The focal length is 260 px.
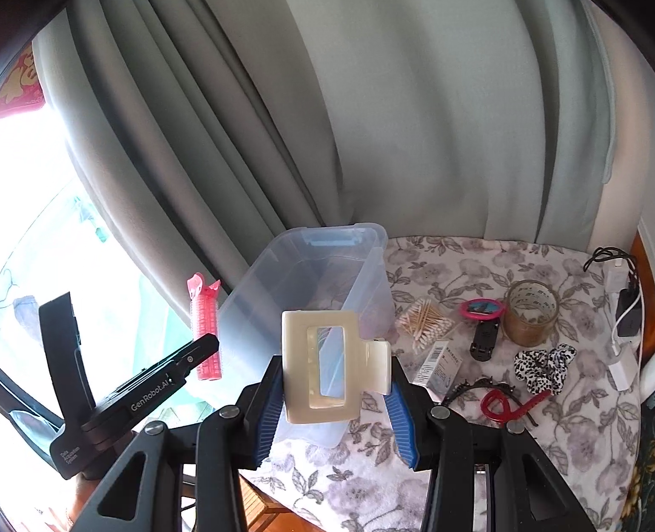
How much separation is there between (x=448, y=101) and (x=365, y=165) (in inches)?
7.60

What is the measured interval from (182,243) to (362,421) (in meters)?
0.348

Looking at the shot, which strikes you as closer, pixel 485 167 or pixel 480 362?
pixel 480 362

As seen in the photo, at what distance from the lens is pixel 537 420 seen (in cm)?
19.7

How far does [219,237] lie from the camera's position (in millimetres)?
368

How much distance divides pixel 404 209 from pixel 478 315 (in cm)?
25.1

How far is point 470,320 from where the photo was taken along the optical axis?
0.349 metres

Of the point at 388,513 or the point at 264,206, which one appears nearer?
the point at 388,513

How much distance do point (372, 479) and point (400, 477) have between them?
0.115ft

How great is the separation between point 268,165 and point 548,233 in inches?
21.38

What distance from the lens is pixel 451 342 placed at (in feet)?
1.107

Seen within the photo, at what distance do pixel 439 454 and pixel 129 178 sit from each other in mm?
377

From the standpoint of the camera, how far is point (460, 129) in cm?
32.7

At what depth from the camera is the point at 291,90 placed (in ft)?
1.222

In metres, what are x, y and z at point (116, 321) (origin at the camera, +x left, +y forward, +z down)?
(0.888, 0.811, 0.202)

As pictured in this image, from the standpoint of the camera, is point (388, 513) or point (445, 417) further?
point (388, 513)

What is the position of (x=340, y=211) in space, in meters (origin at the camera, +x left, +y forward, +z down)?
(-0.027, 0.557, -0.119)

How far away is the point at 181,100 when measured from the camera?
30.1 centimetres

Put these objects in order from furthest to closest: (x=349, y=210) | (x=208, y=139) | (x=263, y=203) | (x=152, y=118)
(x=349, y=210)
(x=263, y=203)
(x=208, y=139)
(x=152, y=118)

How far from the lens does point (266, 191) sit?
1.704ft

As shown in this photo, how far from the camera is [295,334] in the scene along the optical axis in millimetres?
111

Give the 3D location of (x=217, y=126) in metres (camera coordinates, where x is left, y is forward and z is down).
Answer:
(0.193, 0.386, -0.252)

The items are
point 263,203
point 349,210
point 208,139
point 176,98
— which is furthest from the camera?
point 349,210
